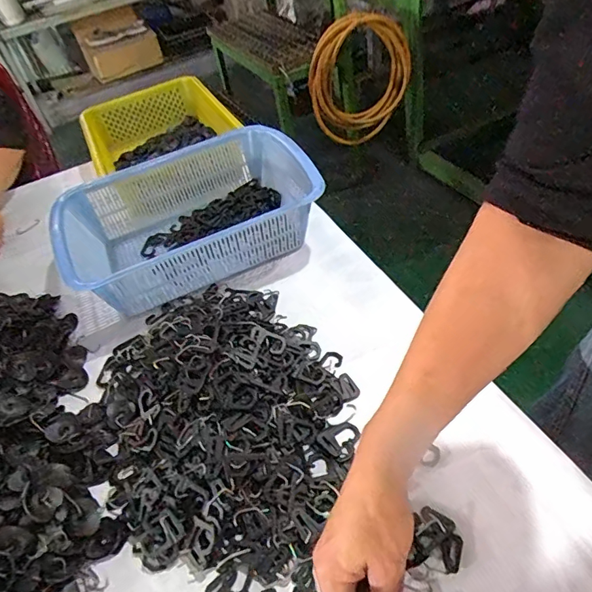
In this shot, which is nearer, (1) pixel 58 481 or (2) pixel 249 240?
(1) pixel 58 481

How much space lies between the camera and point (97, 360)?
60.5cm

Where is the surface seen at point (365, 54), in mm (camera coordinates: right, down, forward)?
(363, -1259, 2473)

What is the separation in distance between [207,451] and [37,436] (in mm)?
196

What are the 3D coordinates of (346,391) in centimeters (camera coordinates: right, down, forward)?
(5.6, 10.4, 52.1)

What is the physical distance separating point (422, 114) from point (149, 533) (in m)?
1.829

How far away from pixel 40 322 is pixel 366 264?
1.489 ft

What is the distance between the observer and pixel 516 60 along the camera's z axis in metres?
1.947

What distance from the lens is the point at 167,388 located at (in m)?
0.520

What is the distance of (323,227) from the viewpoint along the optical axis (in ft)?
2.380

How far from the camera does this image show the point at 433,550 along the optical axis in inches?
15.69

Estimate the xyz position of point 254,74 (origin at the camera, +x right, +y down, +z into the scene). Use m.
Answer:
(-0.202, -1.078, 2.312)

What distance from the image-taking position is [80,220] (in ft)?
2.379

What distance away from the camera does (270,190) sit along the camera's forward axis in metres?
0.788

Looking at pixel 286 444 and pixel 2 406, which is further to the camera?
pixel 2 406

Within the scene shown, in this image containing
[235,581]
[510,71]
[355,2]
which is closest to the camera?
[235,581]

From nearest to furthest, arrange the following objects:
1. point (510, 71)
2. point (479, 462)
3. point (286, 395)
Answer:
point (479, 462) → point (286, 395) → point (510, 71)

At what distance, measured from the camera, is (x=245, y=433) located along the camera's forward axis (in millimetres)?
469

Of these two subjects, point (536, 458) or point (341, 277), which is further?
point (341, 277)

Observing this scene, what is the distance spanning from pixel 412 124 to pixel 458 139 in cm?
23.5

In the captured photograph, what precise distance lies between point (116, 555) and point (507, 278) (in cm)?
41.5

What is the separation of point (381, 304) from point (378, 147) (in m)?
1.488

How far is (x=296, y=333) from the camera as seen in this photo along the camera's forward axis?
22.95 inches
